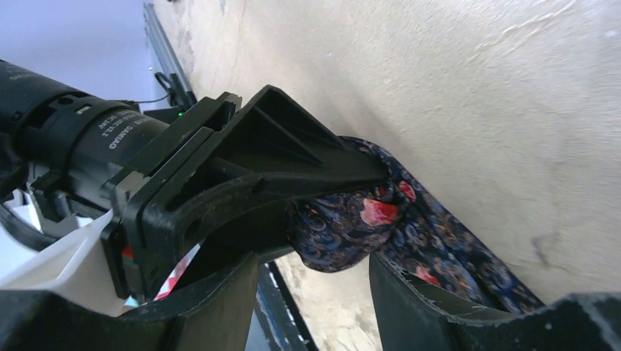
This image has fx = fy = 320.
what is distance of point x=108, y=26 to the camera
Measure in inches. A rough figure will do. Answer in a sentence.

The scene depth at point x=108, y=26 is 25 in.

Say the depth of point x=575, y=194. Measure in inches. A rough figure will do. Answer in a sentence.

In camera coordinates, point x=575, y=194 has a depth of 4 in.

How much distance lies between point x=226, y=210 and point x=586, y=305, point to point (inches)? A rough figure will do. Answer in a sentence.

Point x=226, y=210 and point x=586, y=305 are 4 in apart.

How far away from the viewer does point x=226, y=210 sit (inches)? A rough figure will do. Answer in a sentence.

The estimated depth of point x=226, y=210 from the camera is 5 in.

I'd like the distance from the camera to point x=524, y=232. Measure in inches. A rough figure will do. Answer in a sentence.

The distance between the lens and point x=524, y=232 is 5 in.

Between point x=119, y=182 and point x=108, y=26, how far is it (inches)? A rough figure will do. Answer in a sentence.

The distance separating point x=108, y=26 and point x=119, y=182 is roughly 28 in.

